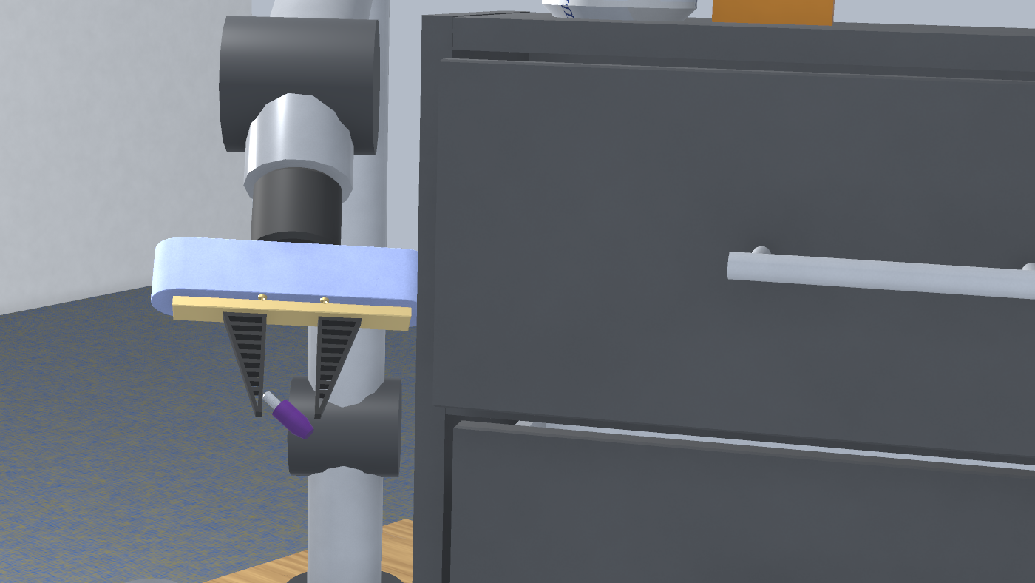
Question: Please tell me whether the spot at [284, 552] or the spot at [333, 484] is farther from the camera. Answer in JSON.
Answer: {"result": "spot at [284, 552]"}

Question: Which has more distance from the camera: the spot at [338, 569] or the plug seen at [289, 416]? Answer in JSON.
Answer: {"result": "spot at [338, 569]"}

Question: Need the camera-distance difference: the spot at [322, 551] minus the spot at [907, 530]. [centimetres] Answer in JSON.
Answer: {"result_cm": 65}

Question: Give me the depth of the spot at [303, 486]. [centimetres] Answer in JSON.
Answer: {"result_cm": 389}

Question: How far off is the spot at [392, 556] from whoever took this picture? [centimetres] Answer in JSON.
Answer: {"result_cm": 162}

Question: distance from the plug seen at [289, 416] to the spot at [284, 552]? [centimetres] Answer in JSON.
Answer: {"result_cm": 259}

